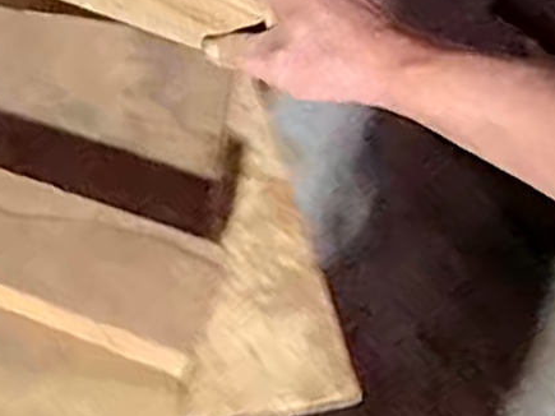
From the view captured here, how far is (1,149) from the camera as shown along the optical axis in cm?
68.4

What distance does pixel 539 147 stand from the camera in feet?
1.643

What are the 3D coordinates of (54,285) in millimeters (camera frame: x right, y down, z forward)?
(-157, 55, 604)

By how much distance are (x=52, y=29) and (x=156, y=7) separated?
0.630ft

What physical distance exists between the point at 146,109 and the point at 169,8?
0.179m

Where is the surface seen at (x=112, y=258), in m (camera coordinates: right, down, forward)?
(-0.116, 0.036, 0.615)

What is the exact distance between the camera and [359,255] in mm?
1585

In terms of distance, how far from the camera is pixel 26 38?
74.4 centimetres

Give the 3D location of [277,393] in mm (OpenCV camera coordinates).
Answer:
(-4, 144, 706)

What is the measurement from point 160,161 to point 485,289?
3.221 ft

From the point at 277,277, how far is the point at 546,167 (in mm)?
294

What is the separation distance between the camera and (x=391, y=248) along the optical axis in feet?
5.239

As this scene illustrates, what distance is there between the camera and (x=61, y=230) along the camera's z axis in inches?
24.31

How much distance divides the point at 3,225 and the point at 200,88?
237 millimetres

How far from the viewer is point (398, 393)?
1495 mm

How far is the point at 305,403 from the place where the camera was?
0.709 metres

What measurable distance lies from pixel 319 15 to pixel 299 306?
0.927ft

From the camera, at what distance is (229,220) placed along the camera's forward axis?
0.765 metres
